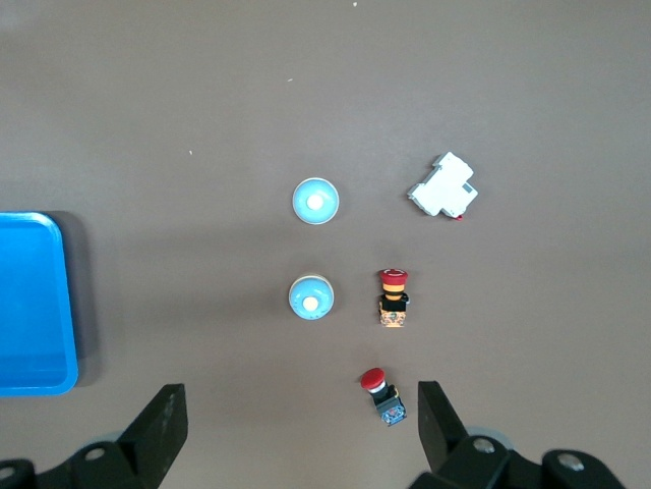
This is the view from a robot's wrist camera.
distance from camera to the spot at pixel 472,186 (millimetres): 544
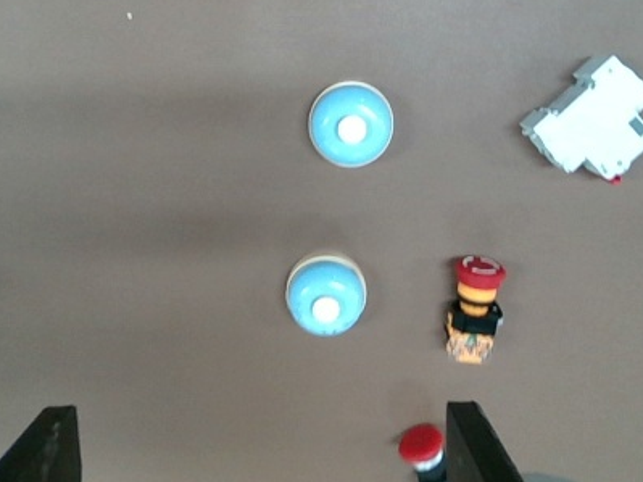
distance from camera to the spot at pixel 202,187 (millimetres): 487
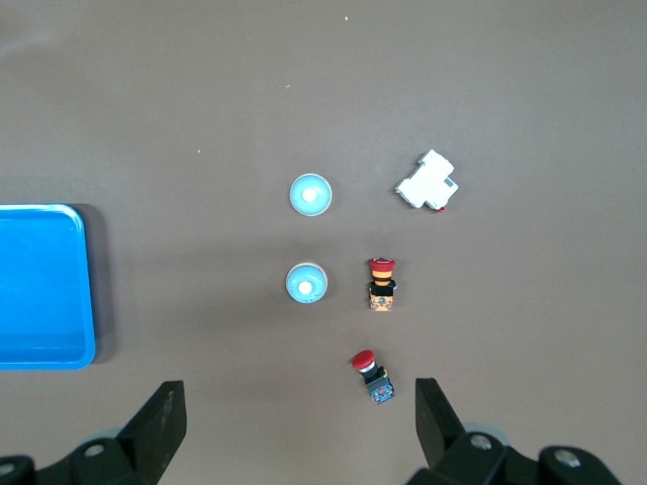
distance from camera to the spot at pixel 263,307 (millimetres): 626
